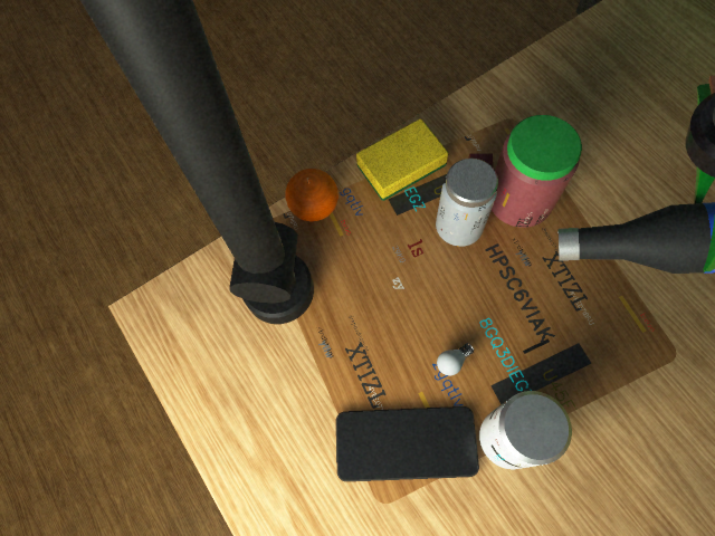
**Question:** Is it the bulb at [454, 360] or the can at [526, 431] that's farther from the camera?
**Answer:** The bulb.

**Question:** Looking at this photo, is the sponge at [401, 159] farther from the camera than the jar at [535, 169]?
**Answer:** Yes.

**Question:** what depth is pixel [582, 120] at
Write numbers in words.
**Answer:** Seventy-seven centimetres.

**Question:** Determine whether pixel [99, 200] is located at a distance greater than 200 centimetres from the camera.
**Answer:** No.

